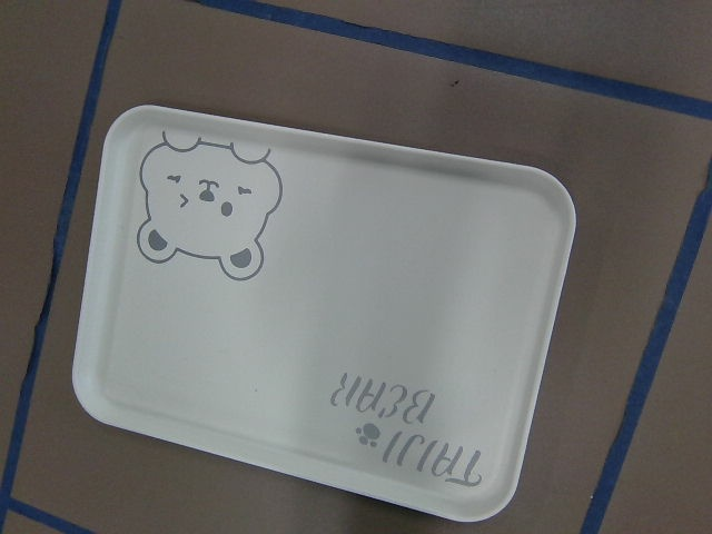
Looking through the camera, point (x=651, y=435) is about 0.308 m away.
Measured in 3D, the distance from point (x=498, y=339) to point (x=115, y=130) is 0.286 m.
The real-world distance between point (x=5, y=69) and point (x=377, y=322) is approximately 0.327 m.
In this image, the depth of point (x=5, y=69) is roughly 0.373 m.
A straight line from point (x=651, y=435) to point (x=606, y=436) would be 0.025 m long.
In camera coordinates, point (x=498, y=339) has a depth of 0.319 m.
